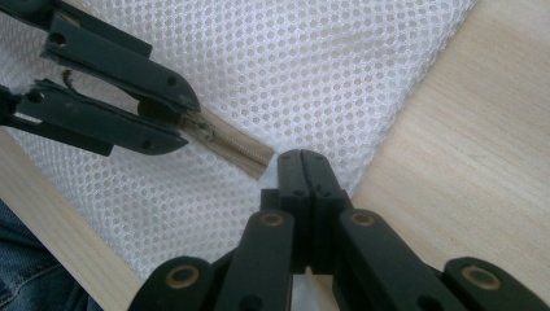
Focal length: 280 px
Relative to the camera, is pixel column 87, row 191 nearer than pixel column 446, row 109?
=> No.
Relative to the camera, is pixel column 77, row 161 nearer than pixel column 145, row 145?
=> No.
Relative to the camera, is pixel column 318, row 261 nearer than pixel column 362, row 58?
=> Yes.
